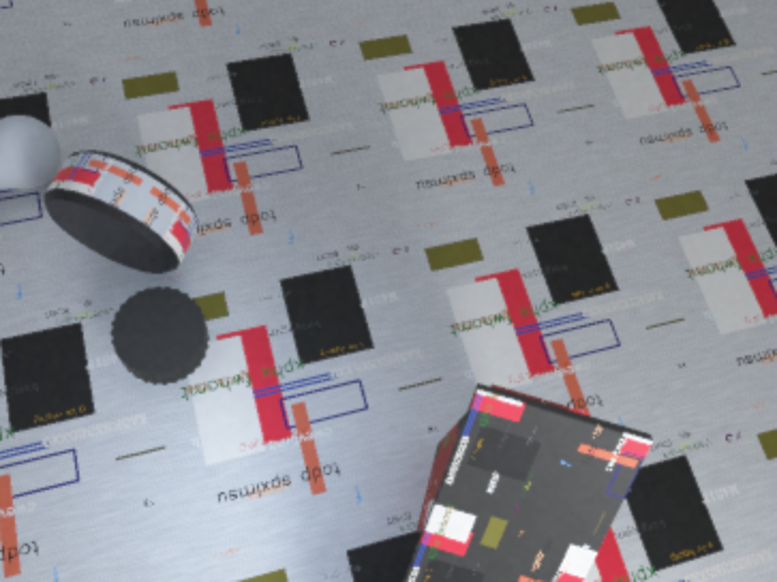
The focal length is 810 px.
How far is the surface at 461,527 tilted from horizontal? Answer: About 47°.
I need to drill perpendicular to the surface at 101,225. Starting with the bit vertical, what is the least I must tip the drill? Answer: About 90°.
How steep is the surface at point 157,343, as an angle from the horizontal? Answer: About 0°.
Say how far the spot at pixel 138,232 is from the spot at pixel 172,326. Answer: About 0.063 m.
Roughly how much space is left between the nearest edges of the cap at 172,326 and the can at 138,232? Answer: About 0.009 m.
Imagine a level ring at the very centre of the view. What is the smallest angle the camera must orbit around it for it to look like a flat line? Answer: About 68°.
